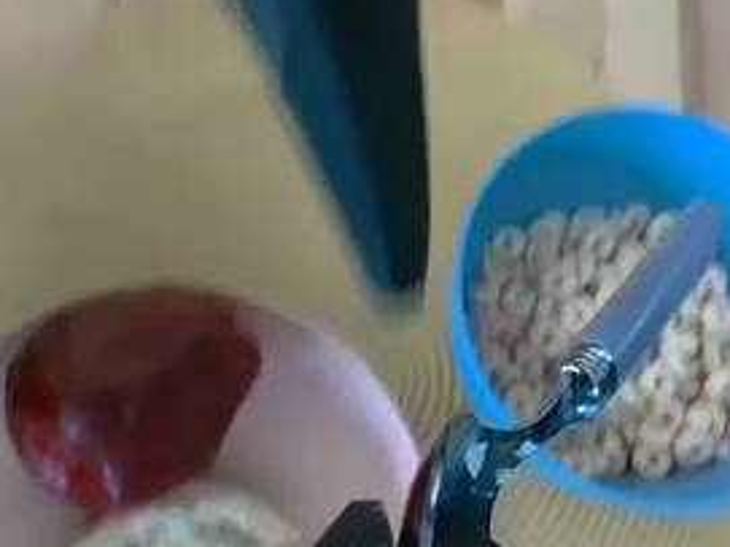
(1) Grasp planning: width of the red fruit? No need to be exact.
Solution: In reality, the red fruit is 88 mm wide.
